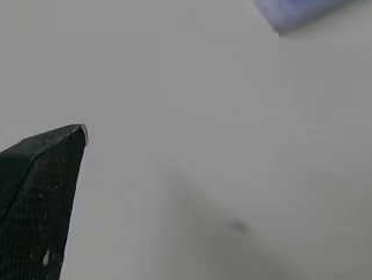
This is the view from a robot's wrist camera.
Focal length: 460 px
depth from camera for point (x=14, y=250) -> 68 mm
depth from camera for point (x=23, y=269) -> 70 mm
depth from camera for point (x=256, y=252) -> 145 mm
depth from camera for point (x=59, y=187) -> 88 mm
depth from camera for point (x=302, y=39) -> 190 mm
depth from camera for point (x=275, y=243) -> 144 mm
